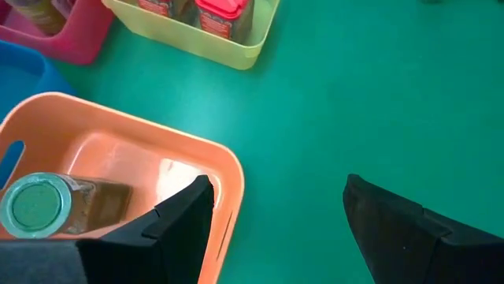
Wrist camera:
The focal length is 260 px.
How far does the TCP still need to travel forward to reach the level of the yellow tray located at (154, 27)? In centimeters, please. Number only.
21.3
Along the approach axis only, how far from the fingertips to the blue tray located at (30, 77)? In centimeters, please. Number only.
20.1
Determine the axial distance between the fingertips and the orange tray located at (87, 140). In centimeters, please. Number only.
16.8
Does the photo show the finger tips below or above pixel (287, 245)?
above
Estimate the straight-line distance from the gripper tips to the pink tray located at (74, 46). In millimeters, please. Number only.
281
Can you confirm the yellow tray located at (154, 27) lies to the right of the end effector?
no
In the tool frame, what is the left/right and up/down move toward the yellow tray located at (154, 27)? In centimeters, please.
left 12.2, then up 8.1
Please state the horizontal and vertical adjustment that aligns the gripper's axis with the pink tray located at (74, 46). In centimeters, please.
left 20.0, then up 6.1
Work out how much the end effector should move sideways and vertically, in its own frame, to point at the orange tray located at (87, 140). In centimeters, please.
left 19.6, then down 3.7
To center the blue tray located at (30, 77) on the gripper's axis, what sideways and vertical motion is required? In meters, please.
left 0.268, then up 0.028
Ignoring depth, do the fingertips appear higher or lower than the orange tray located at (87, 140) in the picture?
lower
